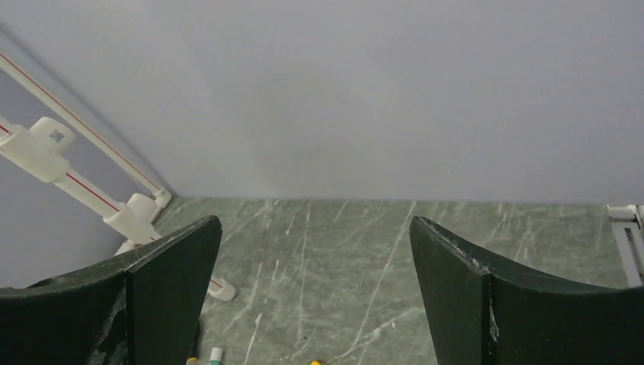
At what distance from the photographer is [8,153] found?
341 mm

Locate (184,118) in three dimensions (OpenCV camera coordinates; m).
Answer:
(-0.303, -0.132, 0.692)

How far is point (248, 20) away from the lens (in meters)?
0.480

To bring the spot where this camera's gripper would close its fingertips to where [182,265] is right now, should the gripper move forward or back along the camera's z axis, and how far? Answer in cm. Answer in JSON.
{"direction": "back", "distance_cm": 3.8}

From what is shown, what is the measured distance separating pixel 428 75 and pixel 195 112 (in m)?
0.459

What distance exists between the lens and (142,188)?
100.2 cm

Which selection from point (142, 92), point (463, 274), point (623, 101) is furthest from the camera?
point (142, 92)

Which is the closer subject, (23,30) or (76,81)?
(23,30)

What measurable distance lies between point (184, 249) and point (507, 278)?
9.8cm

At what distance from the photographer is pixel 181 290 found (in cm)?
11.0

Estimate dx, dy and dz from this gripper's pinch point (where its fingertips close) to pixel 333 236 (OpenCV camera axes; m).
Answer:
(0.016, 0.100, 0.556)

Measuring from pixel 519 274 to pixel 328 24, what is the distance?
0.444 m

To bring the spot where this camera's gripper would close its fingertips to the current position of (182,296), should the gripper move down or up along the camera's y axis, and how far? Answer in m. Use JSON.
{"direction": "down", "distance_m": 0.021}

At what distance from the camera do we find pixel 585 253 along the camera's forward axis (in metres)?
0.535

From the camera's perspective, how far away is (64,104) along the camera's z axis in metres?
0.705

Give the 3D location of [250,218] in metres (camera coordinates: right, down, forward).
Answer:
(-0.190, 0.093, 0.814)

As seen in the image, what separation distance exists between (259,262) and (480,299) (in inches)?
27.04

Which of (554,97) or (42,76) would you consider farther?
(42,76)

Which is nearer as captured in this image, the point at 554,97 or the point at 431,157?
the point at 554,97

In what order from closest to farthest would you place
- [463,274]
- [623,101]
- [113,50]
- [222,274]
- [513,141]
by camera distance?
1. [463,274]
2. [623,101]
3. [513,141]
4. [113,50]
5. [222,274]

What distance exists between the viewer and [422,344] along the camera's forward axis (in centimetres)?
52.7

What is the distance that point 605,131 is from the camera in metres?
0.467

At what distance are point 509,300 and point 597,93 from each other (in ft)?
1.631

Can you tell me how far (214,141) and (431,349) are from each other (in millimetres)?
585

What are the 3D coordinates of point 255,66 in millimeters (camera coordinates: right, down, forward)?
(-119, -188, 540)

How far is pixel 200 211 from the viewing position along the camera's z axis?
888 mm

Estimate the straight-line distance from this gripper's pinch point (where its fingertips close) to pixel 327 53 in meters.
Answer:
0.396
